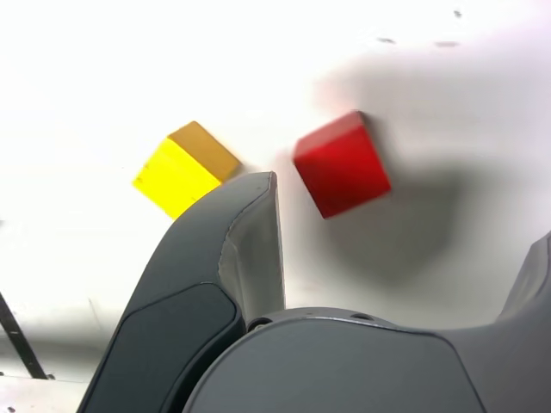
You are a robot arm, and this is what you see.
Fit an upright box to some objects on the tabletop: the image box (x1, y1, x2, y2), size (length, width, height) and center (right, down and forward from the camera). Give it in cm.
1. red cube: [294, 111, 391, 219]; [4.1, 4.0, 4.1]; [3.7, -2.6, 19.2] cm
2. yellow cube: [133, 122, 240, 219]; [4.1, 3.9, 4.1]; [-5.2, -2.3, 20.6] cm

